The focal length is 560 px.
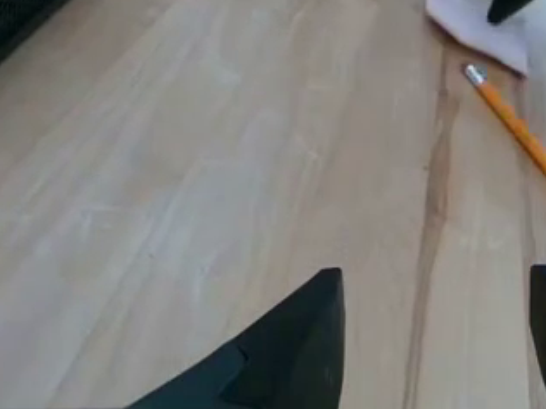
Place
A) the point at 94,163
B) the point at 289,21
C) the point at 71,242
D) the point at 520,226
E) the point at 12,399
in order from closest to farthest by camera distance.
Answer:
the point at 12,399, the point at 71,242, the point at 94,163, the point at 520,226, the point at 289,21

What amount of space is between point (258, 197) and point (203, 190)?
0.064ft

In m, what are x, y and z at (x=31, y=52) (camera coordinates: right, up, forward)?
(-0.088, 0.057, 0.226)

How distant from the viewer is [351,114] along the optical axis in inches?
10.01

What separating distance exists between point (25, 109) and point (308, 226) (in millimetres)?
104

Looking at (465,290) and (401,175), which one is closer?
(465,290)

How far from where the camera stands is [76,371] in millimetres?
157

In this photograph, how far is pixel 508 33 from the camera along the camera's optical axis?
35.8cm

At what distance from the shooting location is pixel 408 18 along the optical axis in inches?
13.02

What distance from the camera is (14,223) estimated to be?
18.0 centimetres

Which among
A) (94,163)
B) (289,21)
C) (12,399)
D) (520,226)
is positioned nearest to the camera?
(12,399)

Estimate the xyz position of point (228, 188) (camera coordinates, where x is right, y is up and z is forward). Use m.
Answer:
(-0.015, 0.006, 0.209)

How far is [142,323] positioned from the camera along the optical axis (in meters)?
0.169

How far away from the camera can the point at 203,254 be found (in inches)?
7.41

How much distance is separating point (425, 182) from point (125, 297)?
0.433 feet

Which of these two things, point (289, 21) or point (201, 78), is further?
point (289, 21)

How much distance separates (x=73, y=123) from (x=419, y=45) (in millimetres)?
194

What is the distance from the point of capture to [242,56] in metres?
0.260

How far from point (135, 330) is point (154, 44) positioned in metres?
0.132

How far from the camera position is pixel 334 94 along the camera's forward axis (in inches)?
10.28

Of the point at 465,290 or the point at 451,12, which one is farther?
the point at 451,12

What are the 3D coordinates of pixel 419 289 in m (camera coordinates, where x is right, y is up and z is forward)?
(0.054, -0.031, 0.200)

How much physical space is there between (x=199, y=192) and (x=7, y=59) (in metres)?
0.086
